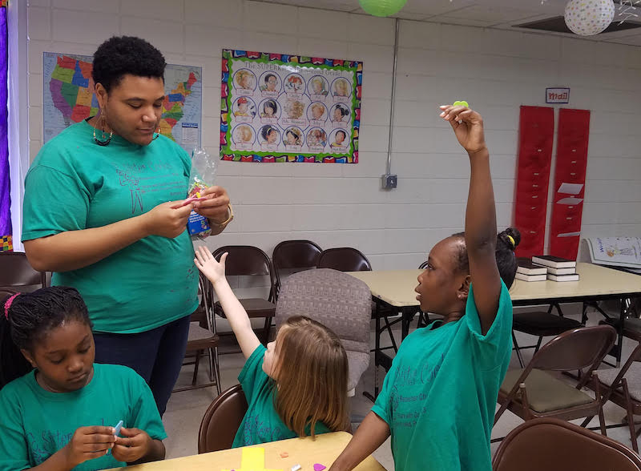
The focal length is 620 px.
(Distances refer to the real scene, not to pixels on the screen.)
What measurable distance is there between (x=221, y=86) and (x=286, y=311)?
2.19 meters

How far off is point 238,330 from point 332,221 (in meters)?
3.30

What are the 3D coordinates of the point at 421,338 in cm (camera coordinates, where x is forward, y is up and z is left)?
(157, -26, -26)

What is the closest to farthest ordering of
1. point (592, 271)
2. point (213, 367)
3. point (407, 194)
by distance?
1. point (213, 367)
2. point (592, 271)
3. point (407, 194)

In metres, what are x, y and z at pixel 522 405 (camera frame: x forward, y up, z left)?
(2.84, -0.79, -0.93)

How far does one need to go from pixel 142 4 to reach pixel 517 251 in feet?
12.7

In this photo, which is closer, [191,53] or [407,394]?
[407,394]

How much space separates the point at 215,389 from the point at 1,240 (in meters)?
1.74

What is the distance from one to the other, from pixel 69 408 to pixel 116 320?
27cm

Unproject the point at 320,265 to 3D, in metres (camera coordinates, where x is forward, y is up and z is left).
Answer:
(4.69, -0.23, 0.00)

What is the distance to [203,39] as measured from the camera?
4547mm

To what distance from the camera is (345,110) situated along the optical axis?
5070 millimetres

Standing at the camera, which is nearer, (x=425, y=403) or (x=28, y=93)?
(x=425, y=403)

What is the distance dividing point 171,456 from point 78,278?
5.74ft

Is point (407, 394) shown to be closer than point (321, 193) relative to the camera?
Yes

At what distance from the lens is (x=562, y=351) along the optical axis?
2828 mm

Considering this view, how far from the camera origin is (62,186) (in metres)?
1.55

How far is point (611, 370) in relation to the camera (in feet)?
10.5

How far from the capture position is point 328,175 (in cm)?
509

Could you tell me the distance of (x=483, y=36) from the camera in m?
5.43

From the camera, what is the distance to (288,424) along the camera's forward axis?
1.71 m

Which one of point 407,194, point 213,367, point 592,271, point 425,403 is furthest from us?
point 407,194

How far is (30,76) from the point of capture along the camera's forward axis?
4113 mm
